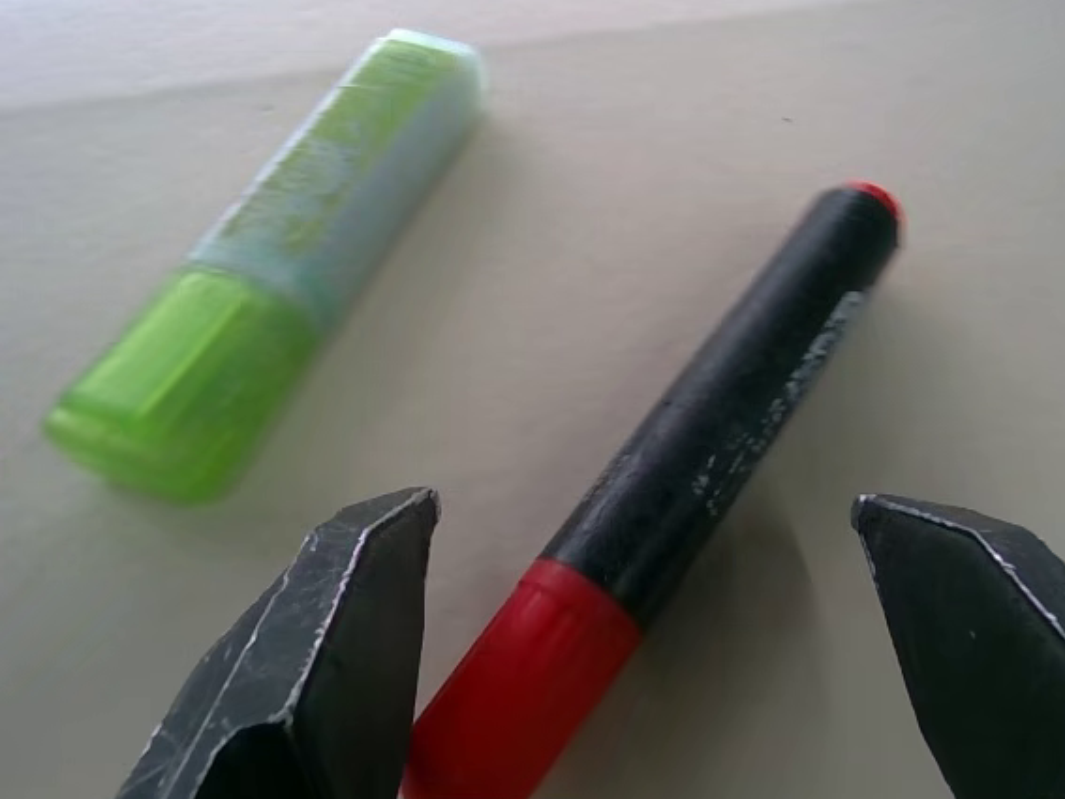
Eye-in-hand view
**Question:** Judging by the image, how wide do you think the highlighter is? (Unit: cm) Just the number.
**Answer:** 2.6

